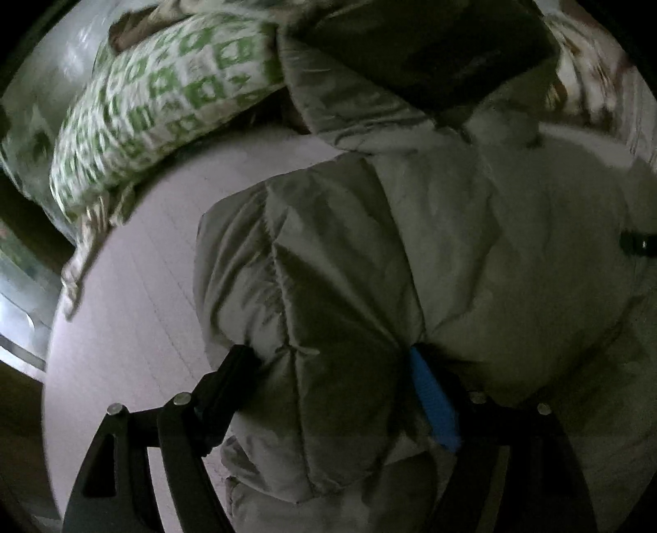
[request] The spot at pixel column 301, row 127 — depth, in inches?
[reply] Approximately 13.1 in.
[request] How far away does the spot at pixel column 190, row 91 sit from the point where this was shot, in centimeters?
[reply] 19.5 cm, roughly.
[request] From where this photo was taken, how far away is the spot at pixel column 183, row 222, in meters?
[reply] Maybe 0.254 m.
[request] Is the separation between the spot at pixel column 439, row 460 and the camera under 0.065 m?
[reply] No
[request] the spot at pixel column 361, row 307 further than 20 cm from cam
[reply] No
